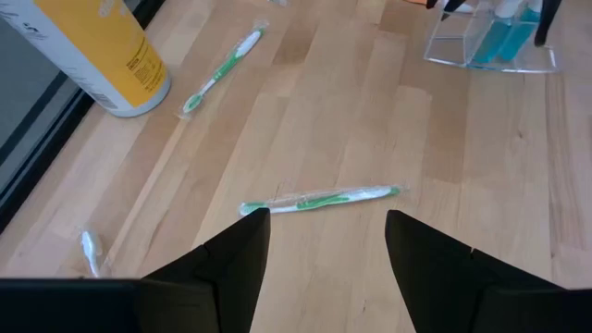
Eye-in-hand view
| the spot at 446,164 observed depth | 363 mm |
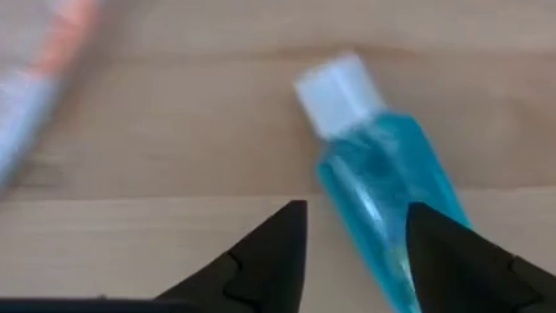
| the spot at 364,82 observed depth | 124 mm |
